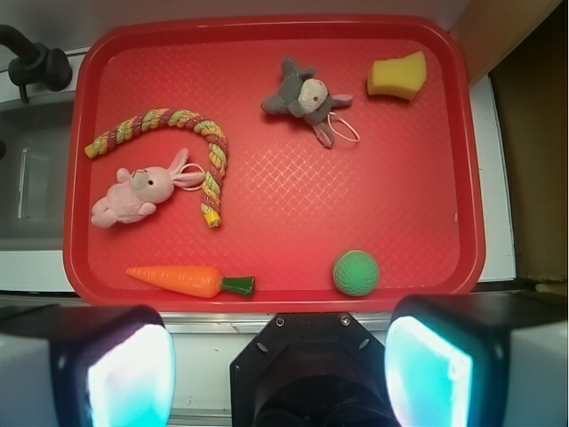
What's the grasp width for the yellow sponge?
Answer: about 4.0 centimeters
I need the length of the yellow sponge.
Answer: about 5.9 centimeters
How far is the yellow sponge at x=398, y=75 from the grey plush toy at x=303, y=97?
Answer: about 9.8 centimeters
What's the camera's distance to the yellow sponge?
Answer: about 28.1 centimeters
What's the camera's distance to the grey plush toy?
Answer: about 27.9 centimeters
